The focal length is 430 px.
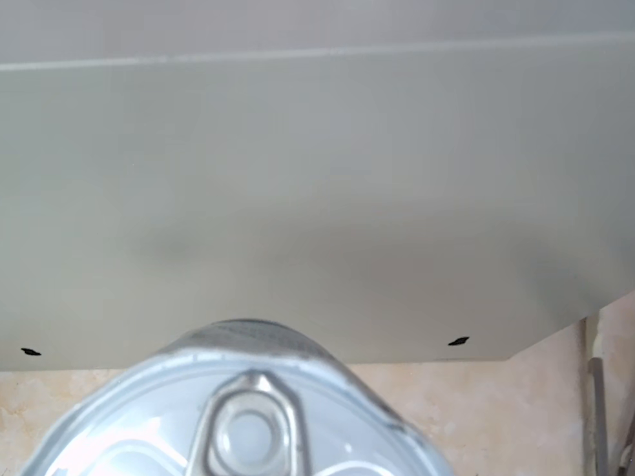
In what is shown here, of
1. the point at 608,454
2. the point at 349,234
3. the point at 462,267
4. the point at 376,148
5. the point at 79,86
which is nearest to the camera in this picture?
the point at 79,86

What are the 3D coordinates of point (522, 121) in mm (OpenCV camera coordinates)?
(71, -38, 180)

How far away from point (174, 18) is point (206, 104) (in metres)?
0.027

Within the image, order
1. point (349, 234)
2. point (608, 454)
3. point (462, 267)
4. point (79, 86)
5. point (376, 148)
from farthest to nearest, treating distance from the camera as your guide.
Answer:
point (608, 454) → point (462, 267) → point (349, 234) → point (376, 148) → point (79, 86)

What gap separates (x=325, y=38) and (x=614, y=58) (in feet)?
0.297

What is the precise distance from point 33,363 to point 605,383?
55.3 centimetres

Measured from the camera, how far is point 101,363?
38.5 centimetres

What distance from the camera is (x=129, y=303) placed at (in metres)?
0.275

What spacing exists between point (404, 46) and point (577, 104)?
0.234 ft

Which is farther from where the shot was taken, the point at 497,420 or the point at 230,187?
the point at 497,420

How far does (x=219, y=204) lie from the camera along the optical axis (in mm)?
196

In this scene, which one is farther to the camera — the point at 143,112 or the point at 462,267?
the point at 462,267

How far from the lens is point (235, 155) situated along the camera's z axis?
0.171m

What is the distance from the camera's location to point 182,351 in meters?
0.070

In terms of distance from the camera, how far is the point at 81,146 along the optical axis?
154 mm

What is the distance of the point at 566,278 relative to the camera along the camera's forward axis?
0.306 metres

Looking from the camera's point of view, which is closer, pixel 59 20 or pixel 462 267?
pixel 59 20

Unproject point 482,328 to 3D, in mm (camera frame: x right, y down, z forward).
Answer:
(127, 69, 379)

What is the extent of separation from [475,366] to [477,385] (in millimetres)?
18

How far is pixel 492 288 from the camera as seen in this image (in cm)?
30.8

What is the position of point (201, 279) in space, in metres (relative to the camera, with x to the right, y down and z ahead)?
(-0.072, 0.023, 0.256)

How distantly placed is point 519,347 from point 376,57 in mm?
359

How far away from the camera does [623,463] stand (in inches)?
17.08
